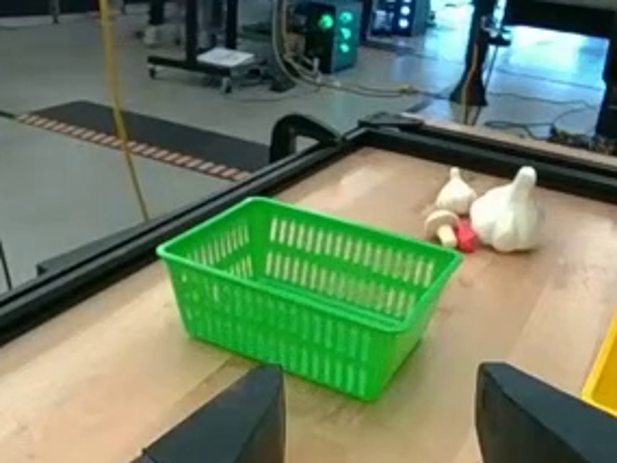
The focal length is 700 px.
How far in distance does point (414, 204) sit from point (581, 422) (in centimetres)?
58.4

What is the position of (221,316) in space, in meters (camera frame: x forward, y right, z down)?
(0.395, -0.049, 0.049)

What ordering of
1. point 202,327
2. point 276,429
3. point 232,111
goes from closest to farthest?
point 276,429
point 202,327
point 232,111

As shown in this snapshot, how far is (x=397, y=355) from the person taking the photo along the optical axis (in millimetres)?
373

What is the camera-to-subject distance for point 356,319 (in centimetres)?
34.8

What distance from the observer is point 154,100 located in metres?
4.204

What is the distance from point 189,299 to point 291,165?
0.303m

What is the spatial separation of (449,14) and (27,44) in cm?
305.7

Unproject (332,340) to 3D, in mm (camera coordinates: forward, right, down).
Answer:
(364, 12, 57)

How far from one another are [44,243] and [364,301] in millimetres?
2141

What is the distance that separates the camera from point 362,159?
2.532ft

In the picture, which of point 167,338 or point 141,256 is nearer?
point 167,338

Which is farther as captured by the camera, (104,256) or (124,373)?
(104,256)

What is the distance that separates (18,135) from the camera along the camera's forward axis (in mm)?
3445

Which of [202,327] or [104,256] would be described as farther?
[104,256]

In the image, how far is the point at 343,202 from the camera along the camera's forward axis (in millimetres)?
650

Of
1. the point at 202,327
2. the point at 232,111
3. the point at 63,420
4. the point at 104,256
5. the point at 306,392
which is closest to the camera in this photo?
the point at 63,420

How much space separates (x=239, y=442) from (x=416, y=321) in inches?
12.07

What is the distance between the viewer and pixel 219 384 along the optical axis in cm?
38.1

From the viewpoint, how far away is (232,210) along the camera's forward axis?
463 millimetres

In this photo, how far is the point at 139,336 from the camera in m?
0.415

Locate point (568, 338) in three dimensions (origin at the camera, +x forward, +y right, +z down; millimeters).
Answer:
(457, 172, 71)

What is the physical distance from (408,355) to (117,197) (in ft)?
8.321
